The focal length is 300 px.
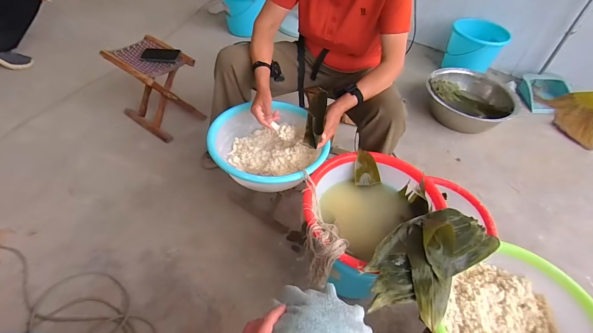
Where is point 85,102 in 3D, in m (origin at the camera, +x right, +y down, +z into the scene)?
(-1.150, -0.348, 1.661)

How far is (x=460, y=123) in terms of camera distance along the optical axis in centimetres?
151.3

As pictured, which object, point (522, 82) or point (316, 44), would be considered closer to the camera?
point (316, 44)

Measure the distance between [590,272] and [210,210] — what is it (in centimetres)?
133.6

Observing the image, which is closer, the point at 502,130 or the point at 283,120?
the point at 283,120

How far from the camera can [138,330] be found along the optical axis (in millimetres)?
879

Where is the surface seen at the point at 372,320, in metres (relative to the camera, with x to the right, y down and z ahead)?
(0.233, 0.474, 0.938)

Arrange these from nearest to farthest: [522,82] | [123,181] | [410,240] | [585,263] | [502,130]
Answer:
[410,240] → [585,263] → [123,181] → [502,130] → [522,82]

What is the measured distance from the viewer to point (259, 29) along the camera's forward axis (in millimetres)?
1055

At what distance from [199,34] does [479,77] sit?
2098 mm

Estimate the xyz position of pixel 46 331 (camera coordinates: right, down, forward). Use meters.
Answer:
(-0.717, 0.474, 0.876)

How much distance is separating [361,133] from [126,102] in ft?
4.199

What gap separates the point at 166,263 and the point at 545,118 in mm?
1930

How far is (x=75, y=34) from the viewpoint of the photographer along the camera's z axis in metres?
2.051

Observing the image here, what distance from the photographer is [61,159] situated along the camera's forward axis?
1.369 m

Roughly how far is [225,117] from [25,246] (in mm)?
841

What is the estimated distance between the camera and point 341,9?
1005 mm

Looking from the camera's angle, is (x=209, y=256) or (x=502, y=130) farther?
(x=502, y=130)

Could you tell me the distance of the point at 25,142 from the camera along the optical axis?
1466 millimetres

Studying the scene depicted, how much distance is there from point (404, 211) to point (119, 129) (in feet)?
4.465

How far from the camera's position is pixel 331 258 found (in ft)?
2.255

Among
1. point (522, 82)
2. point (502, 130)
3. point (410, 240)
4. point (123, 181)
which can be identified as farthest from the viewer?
point (522, 82)

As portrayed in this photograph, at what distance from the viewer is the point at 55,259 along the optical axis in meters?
1.052
